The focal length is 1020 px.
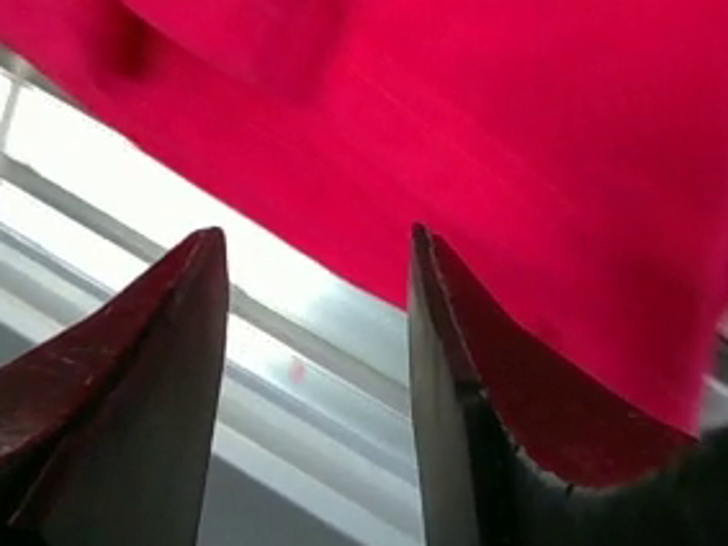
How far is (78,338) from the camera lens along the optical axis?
10.3cm

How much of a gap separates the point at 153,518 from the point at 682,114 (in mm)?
134

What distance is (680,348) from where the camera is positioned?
0.21m

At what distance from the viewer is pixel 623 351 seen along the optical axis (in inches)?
8.62

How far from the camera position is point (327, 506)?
10.76 inches

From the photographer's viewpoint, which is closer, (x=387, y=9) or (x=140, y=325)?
(x=140, y=325)

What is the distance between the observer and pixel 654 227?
0.20m

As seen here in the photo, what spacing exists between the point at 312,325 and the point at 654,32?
0.360 ft

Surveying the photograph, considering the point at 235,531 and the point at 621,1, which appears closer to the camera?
the point at 621,1

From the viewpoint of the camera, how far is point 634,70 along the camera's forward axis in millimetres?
195

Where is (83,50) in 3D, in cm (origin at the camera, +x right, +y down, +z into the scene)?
(-6.3, -5.0, 22.1)

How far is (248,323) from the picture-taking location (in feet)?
0.85

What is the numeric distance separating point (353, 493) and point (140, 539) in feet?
0.57

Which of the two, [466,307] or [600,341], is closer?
[466,307]

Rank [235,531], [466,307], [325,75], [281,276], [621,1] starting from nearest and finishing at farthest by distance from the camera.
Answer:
1. [466,307]
2. [621,1]
3. [325,75]
4. [281,276]
5. [235,531]

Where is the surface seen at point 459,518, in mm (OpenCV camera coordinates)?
(8, 20, 87)

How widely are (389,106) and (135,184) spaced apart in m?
0.07

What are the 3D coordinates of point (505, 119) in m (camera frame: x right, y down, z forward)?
(0.029, -0.032, 0.208)

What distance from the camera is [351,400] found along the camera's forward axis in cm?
25.8

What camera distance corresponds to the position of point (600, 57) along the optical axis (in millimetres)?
196

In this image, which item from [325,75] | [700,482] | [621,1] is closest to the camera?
[700,482]

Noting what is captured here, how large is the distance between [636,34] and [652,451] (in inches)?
5.33

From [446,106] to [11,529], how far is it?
160 mm
